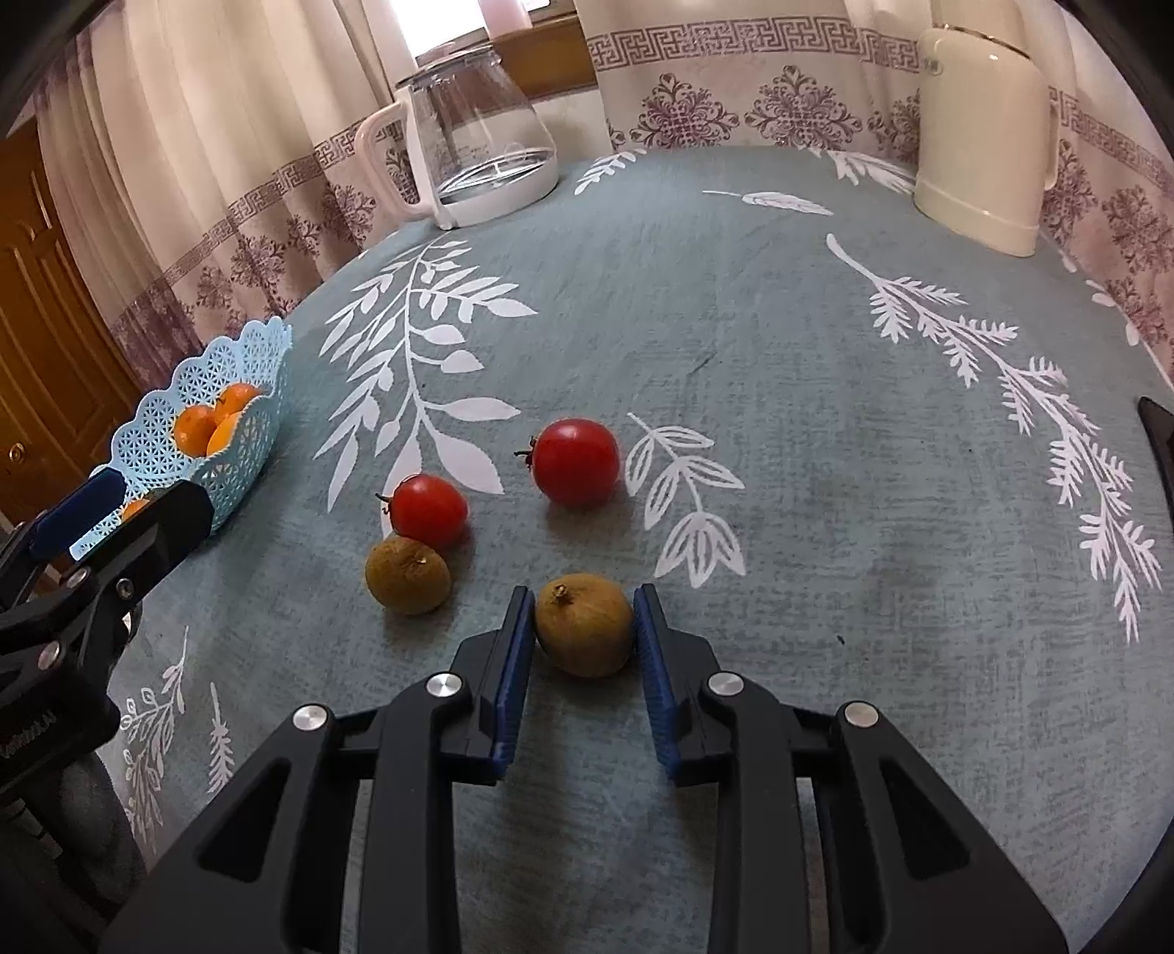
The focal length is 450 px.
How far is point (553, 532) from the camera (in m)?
0.151
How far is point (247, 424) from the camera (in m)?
0.171
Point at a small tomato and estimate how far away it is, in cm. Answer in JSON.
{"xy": [430, 509], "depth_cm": 14.5}
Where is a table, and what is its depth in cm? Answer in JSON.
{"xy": [807, 368], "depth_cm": 16.7}
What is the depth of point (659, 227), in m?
0.274
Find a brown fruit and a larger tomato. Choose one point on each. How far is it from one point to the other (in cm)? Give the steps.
Brown fruit: pixel (585, 623), depth ≈ 10.5 cm
Larger tomato: pixel (577, 461), depth ≈ 14.0 cm
Difference in the image plane ≈ 4.0 cm
Depth difference = 14.0 − 10.5 = 3.5 cm
Straight-line distance = √(difference in the image plane² + depth difference²) = √(4.0² + 3.5²) = 5.3 cm
